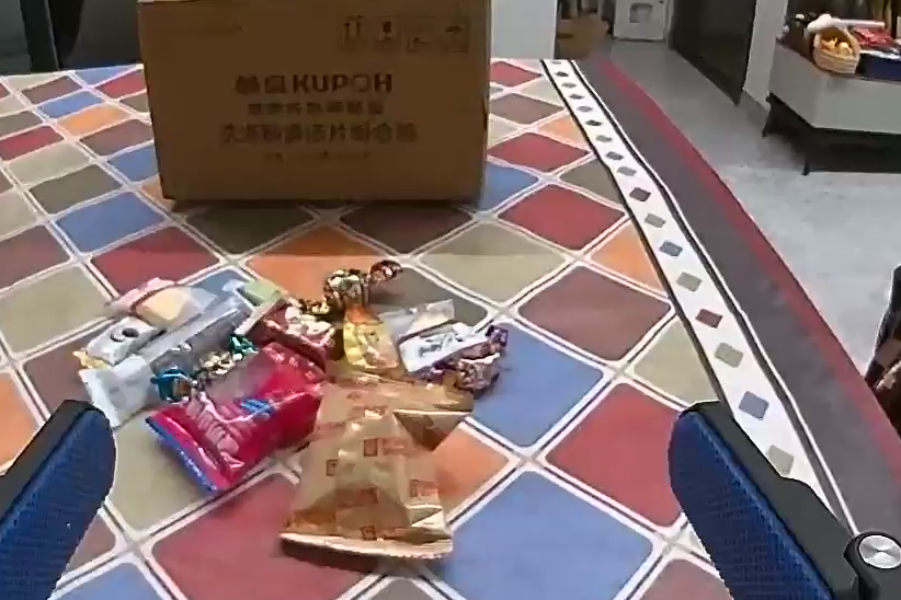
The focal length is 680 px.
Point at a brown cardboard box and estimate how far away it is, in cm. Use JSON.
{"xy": [293, 79], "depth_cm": 42.6}
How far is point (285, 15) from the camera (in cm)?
40.7
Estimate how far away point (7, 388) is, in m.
0.310
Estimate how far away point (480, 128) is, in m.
0.438
